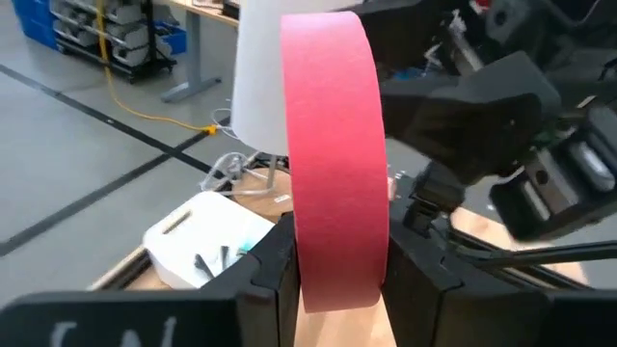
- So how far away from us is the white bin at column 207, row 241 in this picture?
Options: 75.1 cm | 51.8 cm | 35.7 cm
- 51.8 cm
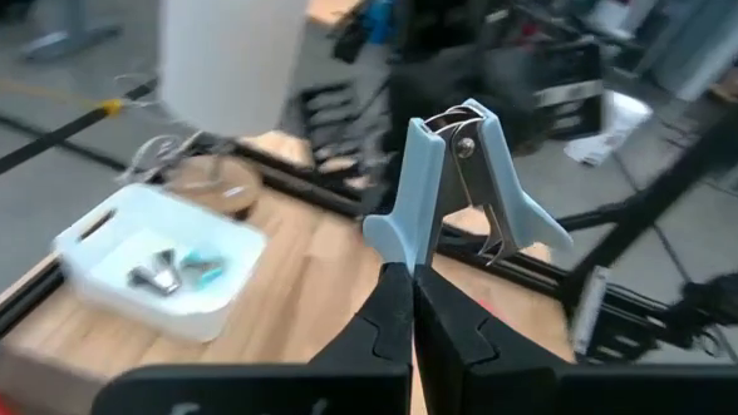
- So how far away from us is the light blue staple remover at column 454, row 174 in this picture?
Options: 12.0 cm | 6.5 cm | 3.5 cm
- 12.0 cm
